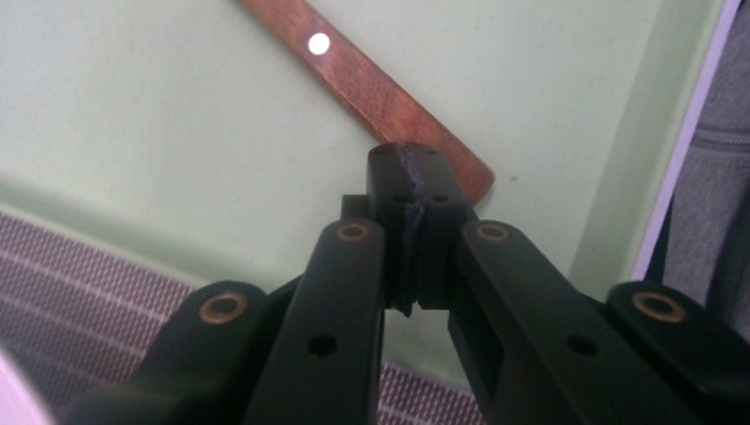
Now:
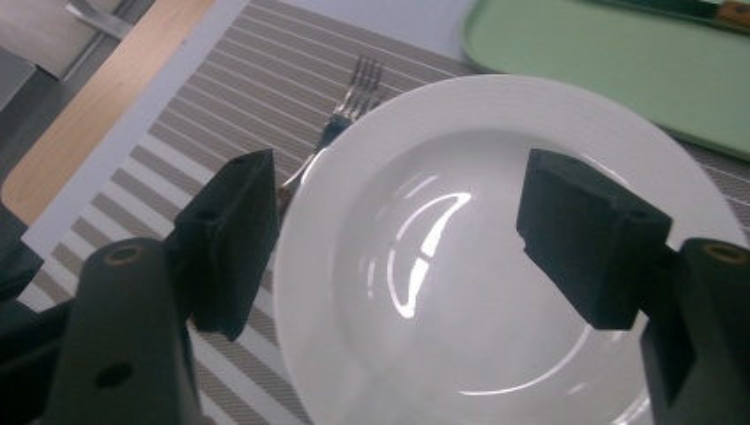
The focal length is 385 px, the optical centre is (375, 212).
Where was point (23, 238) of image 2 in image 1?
out of view
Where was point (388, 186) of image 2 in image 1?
out of view
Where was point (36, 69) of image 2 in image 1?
out of view
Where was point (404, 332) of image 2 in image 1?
out of view
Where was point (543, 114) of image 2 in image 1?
out of view
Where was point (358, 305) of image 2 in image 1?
out of view
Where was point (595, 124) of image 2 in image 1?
out of view
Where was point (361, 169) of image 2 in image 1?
out of view
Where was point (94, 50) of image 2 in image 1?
out of view
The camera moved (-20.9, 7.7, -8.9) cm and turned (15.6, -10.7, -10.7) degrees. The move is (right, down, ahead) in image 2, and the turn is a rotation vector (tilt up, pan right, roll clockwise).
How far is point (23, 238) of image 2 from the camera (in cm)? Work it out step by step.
In image 1: out of view, so can't triangulate
Depth by eye: about 29.1 cm
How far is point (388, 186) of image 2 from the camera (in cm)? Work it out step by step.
In image 1: out of view, so can't triangulate
Depth by eye: about 21.8 cm
